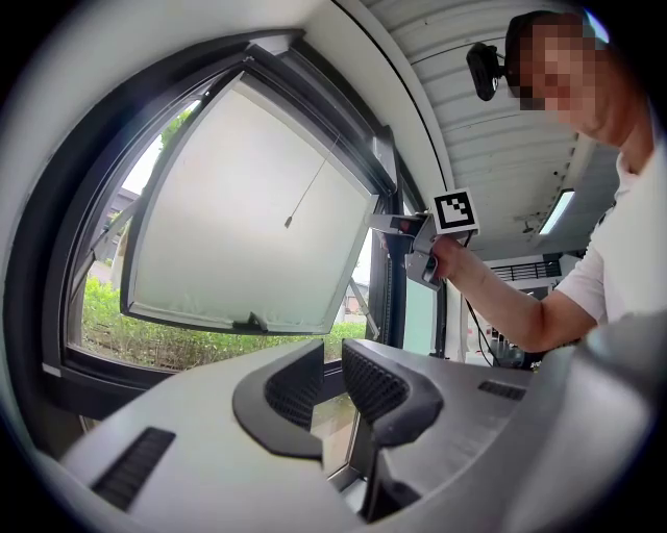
Q: Along the viewing direction, how far away is the surface at (312, 175), in inches? Roughly is fine. Don't use digits.
A: twenty-two inches
Q: How far does the camera sit from the surface at (387, 147), in inches? Roughly is fine. Don't use digits.
A: thirty-five inches
Q: From where this photo was taken, how far away is the blind near (239, 207), in inches? Roughly is fine. Don't use digits.
A: seventeen inches
Q: the surface at (451, 332) vs the surface at (406, 216), which is further away
A: the surface at (451, 332)
Q: The surface at (386, 331): less than 10 inches from camera? Return a boolean.
A: false
Q: Give me the depth of the surface at (420, 132). Use inches. Roughly is fine. Don't use digits.
A: thirty-seven inches
